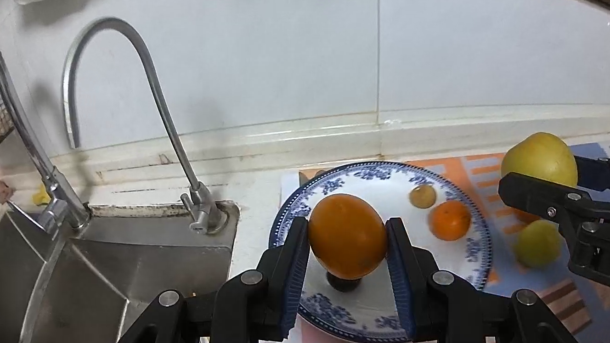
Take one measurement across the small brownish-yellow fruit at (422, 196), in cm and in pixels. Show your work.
Real size ~ 3.0 cm
Opposite edges: (409, 201), (436, 192)
Size in pixels = sqrt((436 - 409)**2 + (201 - 192)**2) = 28 px
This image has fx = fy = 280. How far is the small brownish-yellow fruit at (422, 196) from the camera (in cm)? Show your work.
Depth = focal length * real size / size in pixels = 280 * 3.0 / 28 = 30.0 cm
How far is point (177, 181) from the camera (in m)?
0.35
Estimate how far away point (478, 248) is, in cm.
24.2
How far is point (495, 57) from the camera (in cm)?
32.0
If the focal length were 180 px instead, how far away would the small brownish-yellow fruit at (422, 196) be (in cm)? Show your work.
Depth = focal length * real size / size in pixels = 180 * 3.0 / 28 = 19.3 cm
